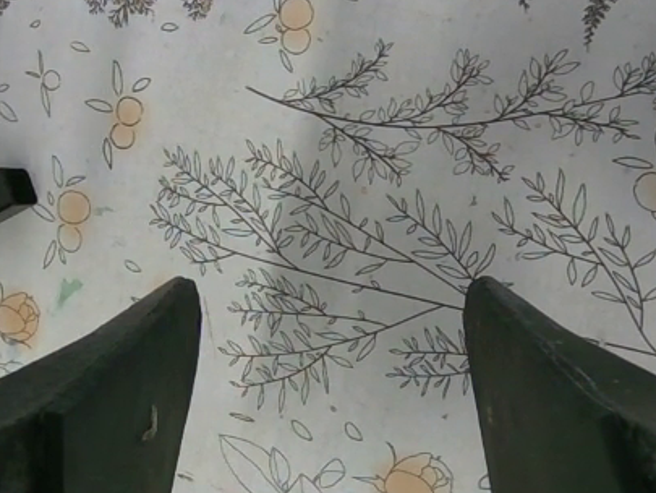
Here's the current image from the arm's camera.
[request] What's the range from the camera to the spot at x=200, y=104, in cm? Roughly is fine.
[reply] 21 cm, roughly.
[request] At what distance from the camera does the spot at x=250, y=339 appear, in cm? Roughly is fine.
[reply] 21 cm from the camera.
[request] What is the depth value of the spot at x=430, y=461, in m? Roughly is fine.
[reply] Approximately 0.19 m.
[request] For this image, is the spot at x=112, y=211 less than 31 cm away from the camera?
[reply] Yes
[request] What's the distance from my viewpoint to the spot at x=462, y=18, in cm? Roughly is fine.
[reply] 18 cm from the camera.
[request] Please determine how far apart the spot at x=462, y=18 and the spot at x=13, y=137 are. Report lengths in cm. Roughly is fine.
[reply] 15 cm
